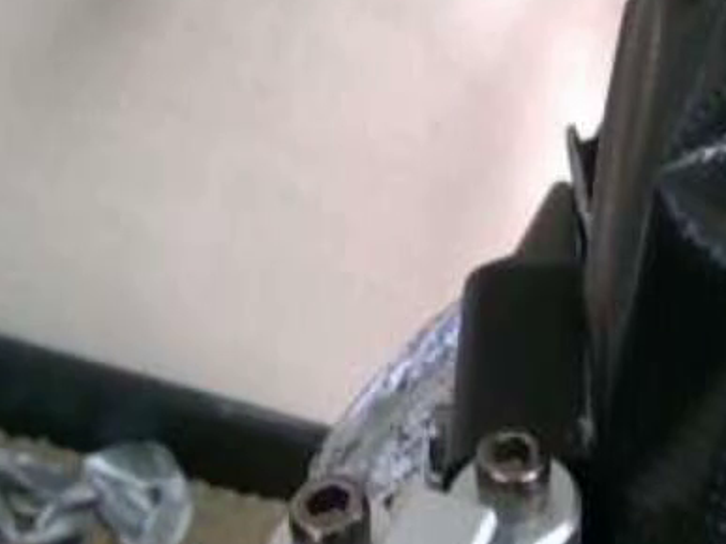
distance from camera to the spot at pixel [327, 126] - 433 mm.
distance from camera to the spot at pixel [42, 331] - 498 mm.
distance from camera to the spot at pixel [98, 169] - 441 mm.
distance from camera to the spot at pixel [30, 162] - 439 mm.
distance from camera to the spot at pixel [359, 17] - 400 mm.
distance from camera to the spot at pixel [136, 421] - 531 mm.
